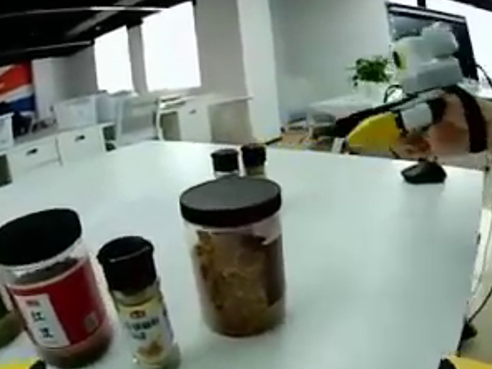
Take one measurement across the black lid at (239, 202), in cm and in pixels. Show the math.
Actual size ≈ 7.8 cm
Edge pixels: (180, 202), (280, 202)
Size in the image = 280 - 180 = 100 px
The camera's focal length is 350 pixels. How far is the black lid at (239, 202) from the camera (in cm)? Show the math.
Distance from the camera = focal length · actual size / size in the image = 350 · 7.8 / 100 = 27.3 cm
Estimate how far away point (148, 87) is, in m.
5.71
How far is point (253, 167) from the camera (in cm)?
52.6
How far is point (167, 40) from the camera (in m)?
5.28
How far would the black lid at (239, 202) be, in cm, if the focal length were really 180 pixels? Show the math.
Distance from the camera = focal length · actual size / size in the image = 180 · 7.8 / 100 = 14.0 cm
